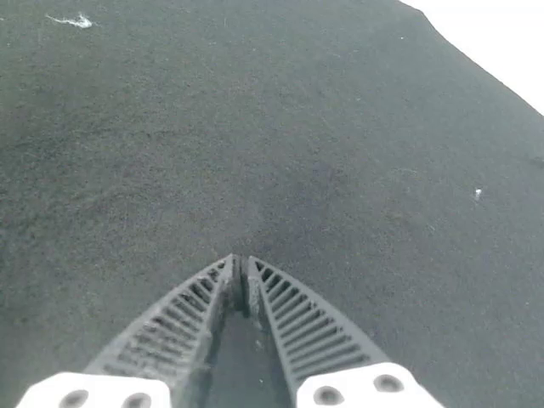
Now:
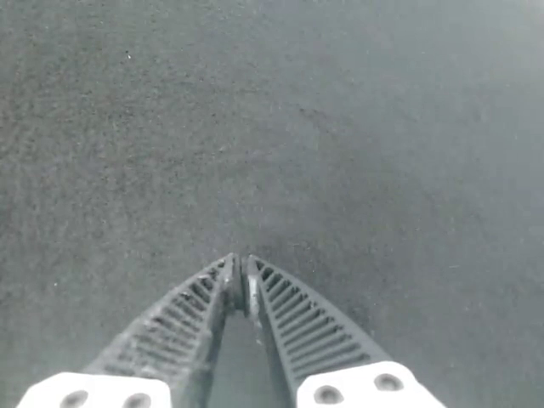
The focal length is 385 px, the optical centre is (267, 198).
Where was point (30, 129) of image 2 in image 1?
out of view
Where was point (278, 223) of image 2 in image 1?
[151, 246]
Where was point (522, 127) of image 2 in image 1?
[362, 83]
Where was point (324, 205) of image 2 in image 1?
[192, 213]
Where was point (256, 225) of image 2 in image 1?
[128, 255]
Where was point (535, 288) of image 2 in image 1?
[408, 219]
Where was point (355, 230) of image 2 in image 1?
[228, 226]
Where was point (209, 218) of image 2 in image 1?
[79, 265]
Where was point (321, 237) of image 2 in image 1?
[197, 243]
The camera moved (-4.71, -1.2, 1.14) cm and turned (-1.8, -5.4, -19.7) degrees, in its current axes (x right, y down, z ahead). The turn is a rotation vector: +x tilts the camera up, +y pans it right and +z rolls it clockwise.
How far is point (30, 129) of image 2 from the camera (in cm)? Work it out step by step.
Same point in image 1: out of view, so can't triangulate
Estimated depth ≈ 16.7 cm
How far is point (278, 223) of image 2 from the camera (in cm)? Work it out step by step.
Same point in image 1: (151, 246)
Lens distortion: small
With the camera's turn undone = (151, 246) rotated by (1.8, 5.4, 19.7) degrees = (182, 198)
Parallax in x = 182 − 278 = -96 px
Pixels from centre = 182 − 267 = -85 px
Depth = (focal length × move right − pixels from centre × move ahead) / parallax = (385 × (-4.71) − (-85) × 1.14) / (-96) = (-1813.35 − (-96.9)) / (-96) = -1716.45 / (-96) = 17.9 cm
